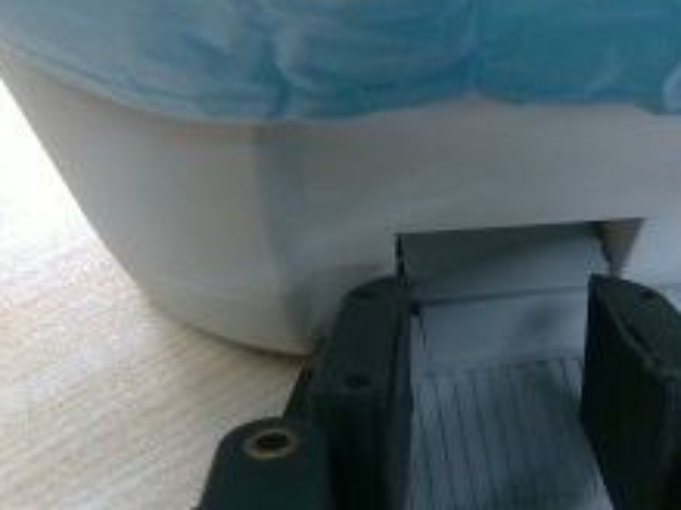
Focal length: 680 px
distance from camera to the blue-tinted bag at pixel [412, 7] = 5.3 centimeters
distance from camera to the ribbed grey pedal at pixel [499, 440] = 9.2 centimeters
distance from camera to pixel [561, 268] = 10.9 centimeters
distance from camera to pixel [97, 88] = 6.2 centimeters
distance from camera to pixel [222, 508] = 6.0 centimeters
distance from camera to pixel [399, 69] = 6.1 centimeters
